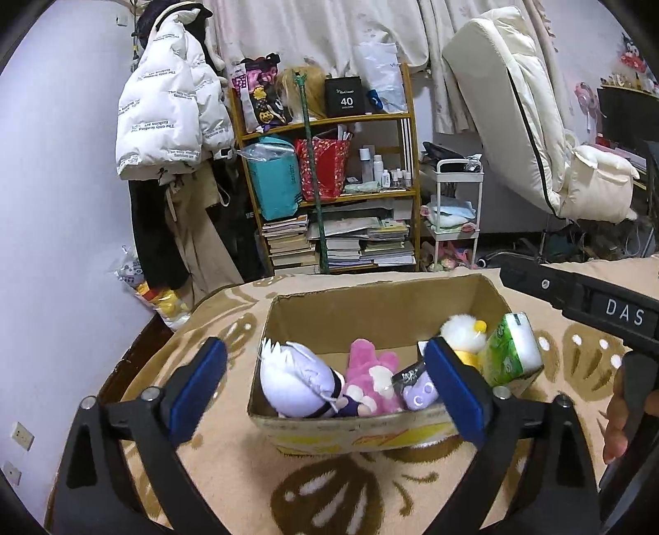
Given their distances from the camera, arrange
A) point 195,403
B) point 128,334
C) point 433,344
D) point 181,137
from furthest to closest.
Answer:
point 128,334
point 181,137
point 433,344
point 195,403

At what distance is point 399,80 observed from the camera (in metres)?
0.759

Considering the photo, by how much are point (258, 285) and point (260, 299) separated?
80 mm

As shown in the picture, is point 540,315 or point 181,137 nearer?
point 540,315

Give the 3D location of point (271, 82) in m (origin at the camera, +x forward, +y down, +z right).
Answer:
(0.780, -0.729, -0.212)

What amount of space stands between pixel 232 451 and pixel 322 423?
0.162 meters

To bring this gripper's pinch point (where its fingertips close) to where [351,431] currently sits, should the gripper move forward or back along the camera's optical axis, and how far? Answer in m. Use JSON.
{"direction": "forward", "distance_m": 0.034}

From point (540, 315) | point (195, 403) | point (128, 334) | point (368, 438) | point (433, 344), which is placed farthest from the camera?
point (128, 334)

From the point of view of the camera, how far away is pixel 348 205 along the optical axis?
1.061 meters

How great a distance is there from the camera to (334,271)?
113.8cm

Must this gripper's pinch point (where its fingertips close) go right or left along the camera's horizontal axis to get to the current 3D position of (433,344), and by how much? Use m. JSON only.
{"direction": "right", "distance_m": 0.048}

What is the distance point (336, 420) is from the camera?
0.489 ft

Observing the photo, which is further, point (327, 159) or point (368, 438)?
point (327, 159)

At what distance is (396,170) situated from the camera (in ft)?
3.411

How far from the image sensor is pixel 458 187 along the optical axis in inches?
42.04

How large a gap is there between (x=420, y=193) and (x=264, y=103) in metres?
0.748

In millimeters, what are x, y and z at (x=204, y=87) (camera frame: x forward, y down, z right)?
(649, -642, -430)

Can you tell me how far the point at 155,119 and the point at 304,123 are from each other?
0.538m

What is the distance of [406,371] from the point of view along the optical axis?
0.232 meters

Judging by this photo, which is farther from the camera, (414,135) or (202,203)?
(202,203)

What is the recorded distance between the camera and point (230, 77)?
76.9 centimetres

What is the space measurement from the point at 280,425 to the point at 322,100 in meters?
1.041

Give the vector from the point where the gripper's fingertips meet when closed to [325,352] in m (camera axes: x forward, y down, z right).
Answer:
(0.192, 0.076, 0.000)

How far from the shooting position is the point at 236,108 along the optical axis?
0.801 metres

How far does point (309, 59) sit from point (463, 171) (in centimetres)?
83.5

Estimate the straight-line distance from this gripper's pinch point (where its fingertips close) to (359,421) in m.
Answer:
0.076

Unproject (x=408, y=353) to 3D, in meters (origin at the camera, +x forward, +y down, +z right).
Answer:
(0.307, 0.111, 0.108)
